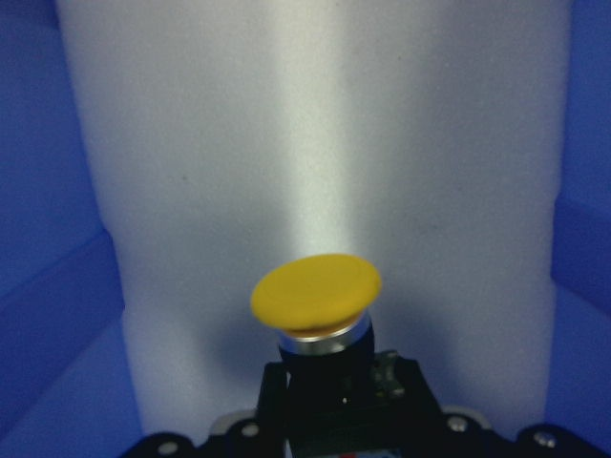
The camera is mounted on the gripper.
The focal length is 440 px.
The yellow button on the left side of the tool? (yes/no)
Yes.
